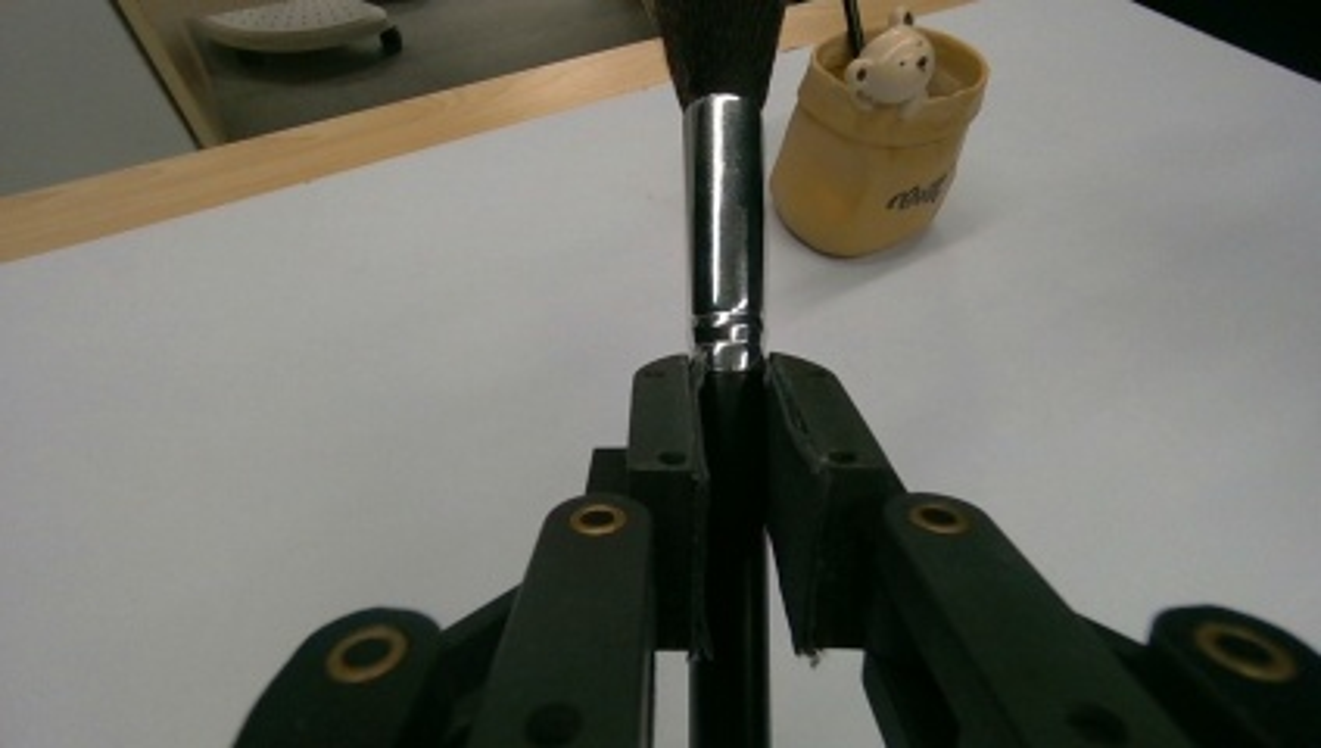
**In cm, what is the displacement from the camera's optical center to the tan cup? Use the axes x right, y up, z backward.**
(8.6, 8.7, -28.0)

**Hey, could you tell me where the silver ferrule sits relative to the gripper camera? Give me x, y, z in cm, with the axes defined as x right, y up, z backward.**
(0.9, 3.5, -9.3)

